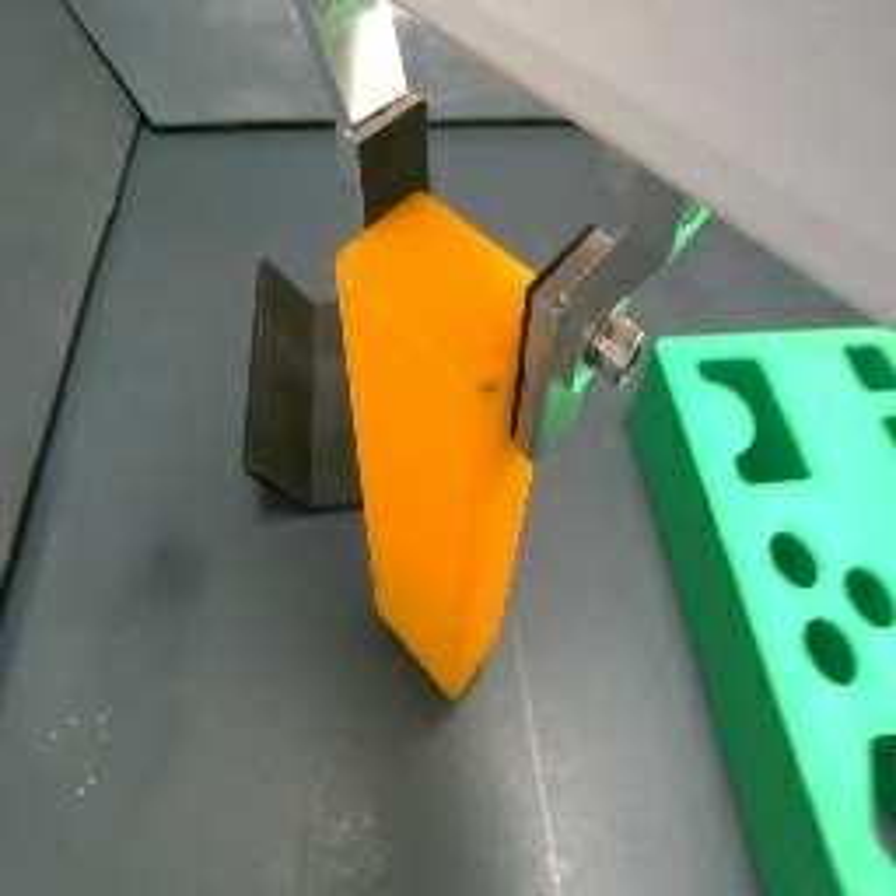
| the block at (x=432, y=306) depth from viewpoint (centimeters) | 13.6 |
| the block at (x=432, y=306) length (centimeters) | 16.3 |
